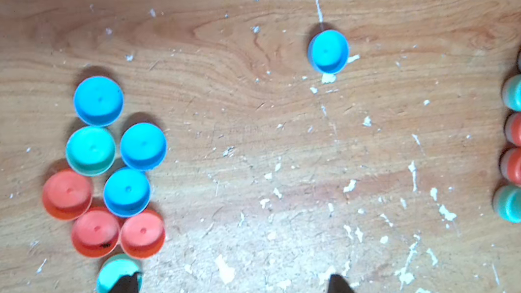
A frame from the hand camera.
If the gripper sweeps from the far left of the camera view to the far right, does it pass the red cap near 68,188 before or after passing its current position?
before
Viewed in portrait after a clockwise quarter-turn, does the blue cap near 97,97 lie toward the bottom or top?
top
